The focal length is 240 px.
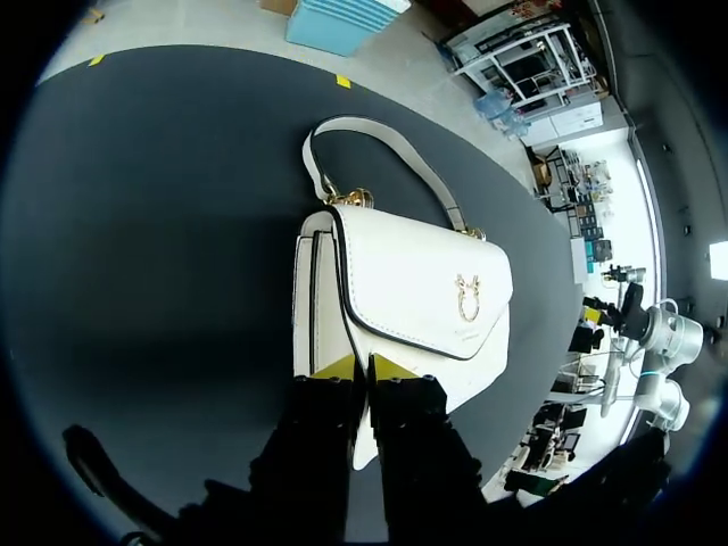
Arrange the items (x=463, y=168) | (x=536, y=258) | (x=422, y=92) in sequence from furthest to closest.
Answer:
(x=422, y=92) > (x=536, y=258) > (x=463, y=168)

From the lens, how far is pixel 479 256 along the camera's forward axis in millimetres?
172

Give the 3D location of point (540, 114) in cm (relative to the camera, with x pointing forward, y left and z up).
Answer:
(259.2, -301.4, 266.3)

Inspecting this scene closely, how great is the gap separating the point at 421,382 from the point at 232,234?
0.128m

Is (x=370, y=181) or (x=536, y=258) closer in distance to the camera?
(x=370, y=181)

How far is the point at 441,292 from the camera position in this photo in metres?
0.141

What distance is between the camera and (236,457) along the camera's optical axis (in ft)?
0.355

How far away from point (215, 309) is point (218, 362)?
0.103 ft

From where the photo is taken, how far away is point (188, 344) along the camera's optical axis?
10.6 centimetres

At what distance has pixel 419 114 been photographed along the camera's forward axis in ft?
0.811

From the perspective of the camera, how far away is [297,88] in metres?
0.156

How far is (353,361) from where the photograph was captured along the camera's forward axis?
4.03 inches

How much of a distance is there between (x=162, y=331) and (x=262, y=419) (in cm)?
8.3

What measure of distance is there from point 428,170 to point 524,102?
419.0 cm

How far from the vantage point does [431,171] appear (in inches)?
8.94

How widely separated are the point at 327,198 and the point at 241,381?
0.133 m

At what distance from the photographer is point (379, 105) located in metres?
0.209

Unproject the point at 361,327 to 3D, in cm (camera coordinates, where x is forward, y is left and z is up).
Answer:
(11.0, 0.1, -2.6)

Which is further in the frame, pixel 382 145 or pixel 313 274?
pixel 382 145

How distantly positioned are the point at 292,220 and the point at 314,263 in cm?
4.6

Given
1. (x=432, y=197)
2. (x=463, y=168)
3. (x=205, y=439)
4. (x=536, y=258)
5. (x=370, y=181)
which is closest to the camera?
(x=205, y=439)

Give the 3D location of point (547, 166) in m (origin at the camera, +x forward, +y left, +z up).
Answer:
(3.839, -4.107, 2.324)

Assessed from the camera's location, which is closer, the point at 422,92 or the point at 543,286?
the point at 543,286
